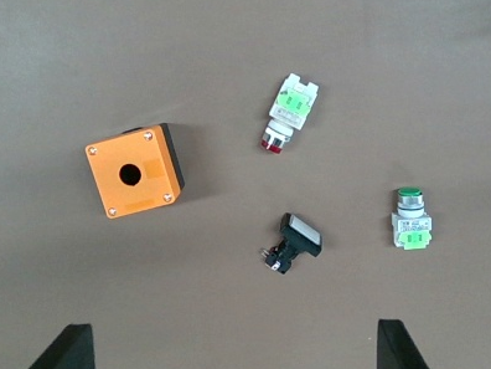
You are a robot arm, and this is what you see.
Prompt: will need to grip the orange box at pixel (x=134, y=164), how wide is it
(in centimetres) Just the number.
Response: 8.3

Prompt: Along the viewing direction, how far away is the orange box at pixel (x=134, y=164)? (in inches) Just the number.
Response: 18.5

